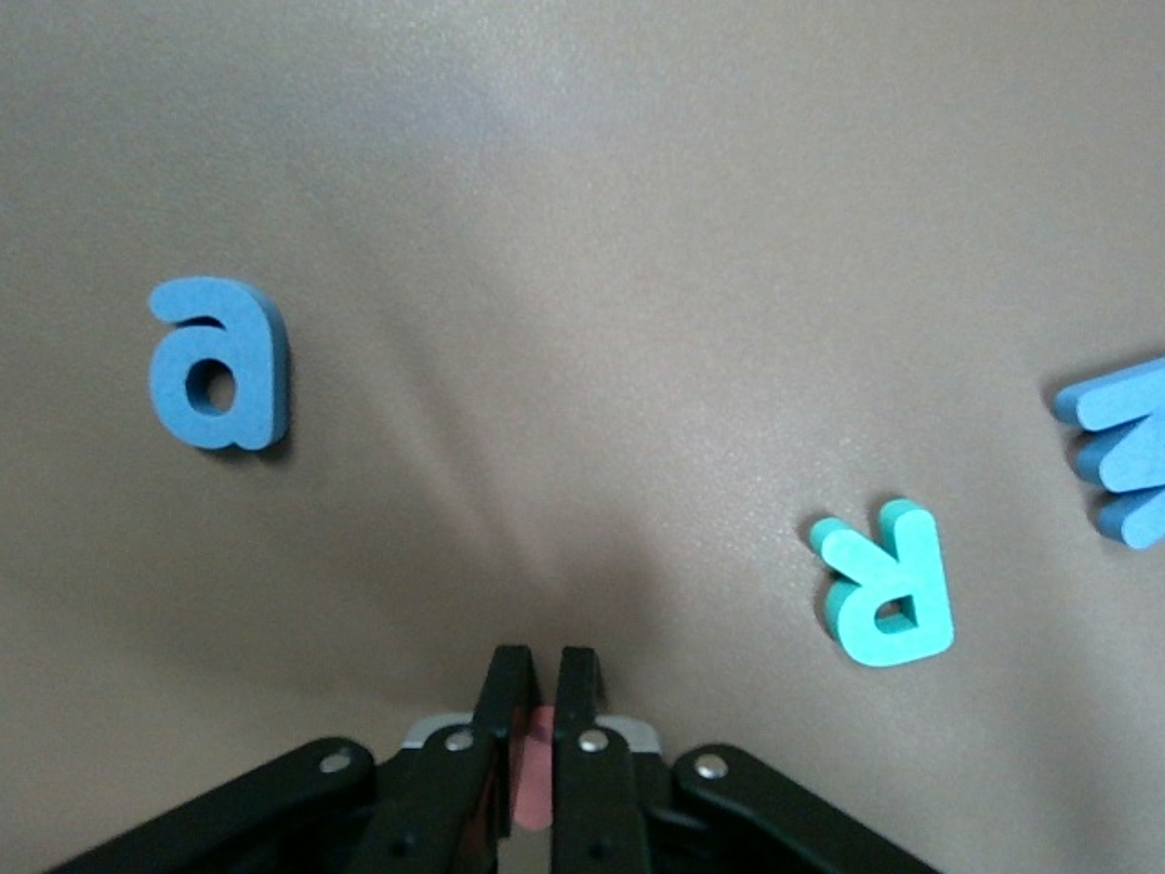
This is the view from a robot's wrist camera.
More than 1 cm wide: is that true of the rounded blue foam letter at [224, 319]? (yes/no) yes
